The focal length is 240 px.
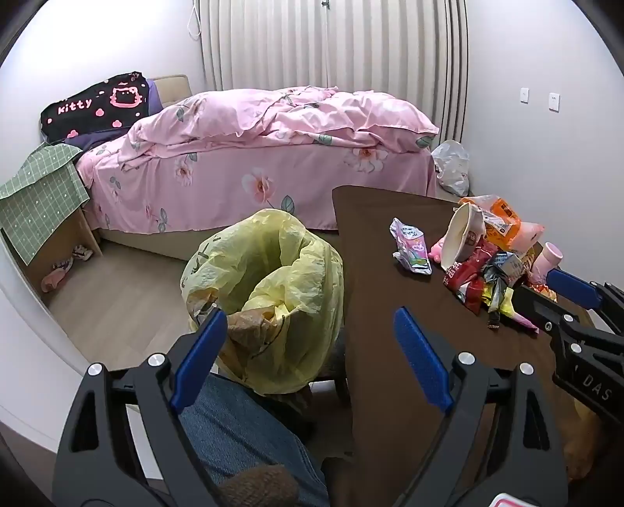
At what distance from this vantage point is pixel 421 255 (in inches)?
12.67

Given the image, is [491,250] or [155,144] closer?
[491,250]

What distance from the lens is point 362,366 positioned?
0.660 feet

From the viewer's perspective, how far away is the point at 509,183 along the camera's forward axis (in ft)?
3.39

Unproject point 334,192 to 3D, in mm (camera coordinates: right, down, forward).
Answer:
(54, -119, 496)

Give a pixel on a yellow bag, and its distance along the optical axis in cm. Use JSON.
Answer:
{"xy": [268, 280], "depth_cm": 31.2}

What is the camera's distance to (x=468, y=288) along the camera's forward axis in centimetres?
25.0

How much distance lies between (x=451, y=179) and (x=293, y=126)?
5.202 ft

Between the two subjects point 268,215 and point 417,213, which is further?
point 417,213

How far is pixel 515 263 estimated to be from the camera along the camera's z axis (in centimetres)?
24.9

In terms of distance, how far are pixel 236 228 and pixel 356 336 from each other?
22.2 centimetres

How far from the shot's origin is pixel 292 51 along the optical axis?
1.74m

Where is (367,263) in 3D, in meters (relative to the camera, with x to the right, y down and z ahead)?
(0.077, 0.018, 0.311)

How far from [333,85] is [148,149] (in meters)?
1.87

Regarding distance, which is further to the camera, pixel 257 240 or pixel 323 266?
pixel 257 240

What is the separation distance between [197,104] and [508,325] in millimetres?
884

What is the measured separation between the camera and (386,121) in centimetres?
49.6

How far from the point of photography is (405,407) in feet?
0.54
